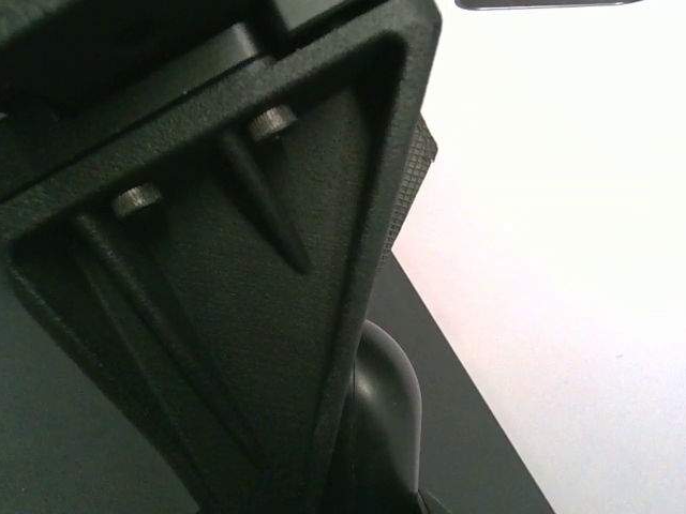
### Looking at this photo, what's the depth of the surface at x=349, y=214? (in mm)
Around 70 millimetres.

### How far is the surface at x=174, y=314 to the surface at x=2, y=206? (in mm)
Somewhere around 28 millimetres.

### What depth does the camera see the surface at x=644, y=349 at? (in mm)
I'd estimate 607 millimetres.

### Is the distance from the camera to the surface at x=149, y=201 greater than the distance to the surface at x=651, y=210?
Nope.

